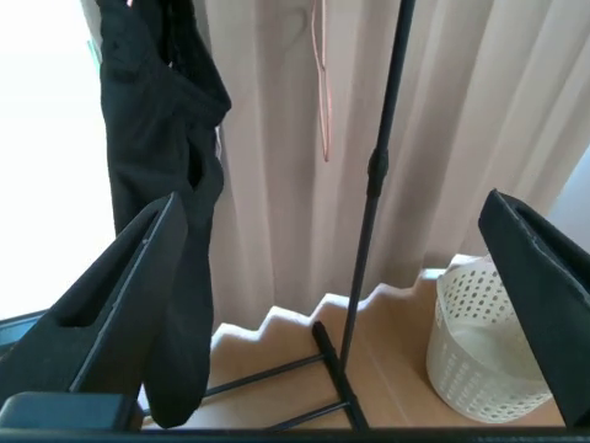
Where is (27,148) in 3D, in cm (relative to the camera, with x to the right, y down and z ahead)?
(-61.2, -16.8, 92.9)

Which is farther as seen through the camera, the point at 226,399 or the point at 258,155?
the point at 226,399

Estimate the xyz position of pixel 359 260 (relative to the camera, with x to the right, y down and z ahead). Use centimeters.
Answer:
(13.5, 8.1, 84.6)

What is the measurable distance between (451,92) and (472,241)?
28.85 inches

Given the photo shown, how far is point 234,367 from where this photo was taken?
127.3 centimetres

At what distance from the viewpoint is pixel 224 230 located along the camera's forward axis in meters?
0.98

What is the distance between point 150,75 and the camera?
1.250 ft

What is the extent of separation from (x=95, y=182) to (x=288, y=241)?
20.96 inches

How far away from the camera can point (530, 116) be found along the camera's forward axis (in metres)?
1.10

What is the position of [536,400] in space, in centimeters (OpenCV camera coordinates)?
(60.2, 44.7, 97.6)

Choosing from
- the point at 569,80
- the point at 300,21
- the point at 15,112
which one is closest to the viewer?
the point at 300,21

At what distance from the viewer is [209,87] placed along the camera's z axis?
52.7 cm

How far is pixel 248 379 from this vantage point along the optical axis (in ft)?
4.06

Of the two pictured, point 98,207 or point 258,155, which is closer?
point 258,155

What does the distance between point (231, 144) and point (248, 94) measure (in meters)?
0.10

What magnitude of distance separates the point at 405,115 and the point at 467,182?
0.41m

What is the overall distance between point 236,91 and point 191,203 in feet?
1.33

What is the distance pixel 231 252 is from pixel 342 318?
0.57 m

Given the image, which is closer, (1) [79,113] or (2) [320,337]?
(1) [79,113]

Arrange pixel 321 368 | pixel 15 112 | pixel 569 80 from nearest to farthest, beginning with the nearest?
1. pixel 15 112
2. pixel 569 80
3. pixel 321 368

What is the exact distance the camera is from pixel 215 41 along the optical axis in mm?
673

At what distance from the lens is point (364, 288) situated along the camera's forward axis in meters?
1.39

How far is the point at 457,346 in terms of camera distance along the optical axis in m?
0.97
